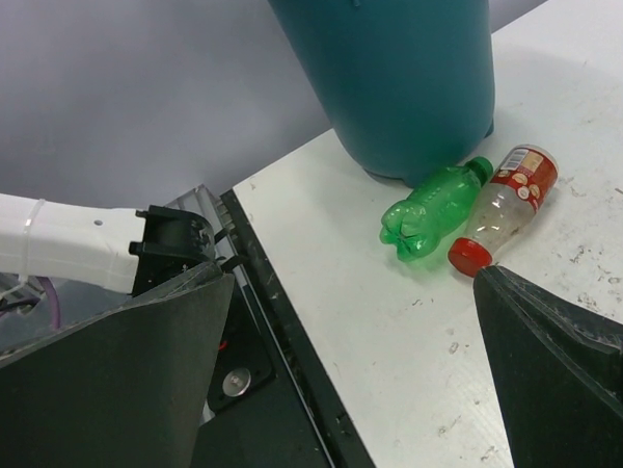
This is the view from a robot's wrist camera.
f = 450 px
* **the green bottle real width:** 5.7cm
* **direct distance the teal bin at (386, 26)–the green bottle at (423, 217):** 17.7cm
